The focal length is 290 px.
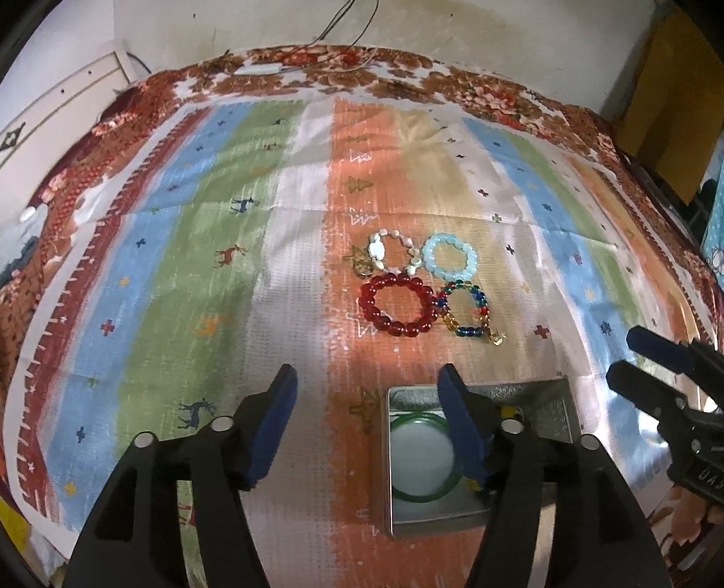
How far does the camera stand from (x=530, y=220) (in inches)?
14.43

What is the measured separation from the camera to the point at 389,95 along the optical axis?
591 mm

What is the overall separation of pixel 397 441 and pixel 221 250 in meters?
0.246

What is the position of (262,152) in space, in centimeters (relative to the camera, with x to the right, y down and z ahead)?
(-15.5, -22.1, 38.7)

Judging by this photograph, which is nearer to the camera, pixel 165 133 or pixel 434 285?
pixel 434 285

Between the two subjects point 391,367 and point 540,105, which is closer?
point 391,367

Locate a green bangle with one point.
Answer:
[408,493]

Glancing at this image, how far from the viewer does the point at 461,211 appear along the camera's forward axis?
1.159 ft

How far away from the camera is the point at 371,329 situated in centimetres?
24.5

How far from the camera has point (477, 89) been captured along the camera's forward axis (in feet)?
2.255

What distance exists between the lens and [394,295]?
268 mm

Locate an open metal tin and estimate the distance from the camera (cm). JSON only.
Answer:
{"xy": [388, 458], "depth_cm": 12.8}

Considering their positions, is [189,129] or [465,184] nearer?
[465,184]

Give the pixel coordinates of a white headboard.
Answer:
[51, 114]

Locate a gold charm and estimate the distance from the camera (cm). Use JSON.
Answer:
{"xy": [497, 339], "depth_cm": 25.4}

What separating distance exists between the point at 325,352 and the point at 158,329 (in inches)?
6.28

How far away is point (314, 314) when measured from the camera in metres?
0.245

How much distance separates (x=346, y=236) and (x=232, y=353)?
17.0 cm

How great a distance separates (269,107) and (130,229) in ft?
1.286

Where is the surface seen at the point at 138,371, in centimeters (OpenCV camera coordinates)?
(-19.6, 6.6, 18.6)

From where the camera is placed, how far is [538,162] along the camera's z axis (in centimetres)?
52.0
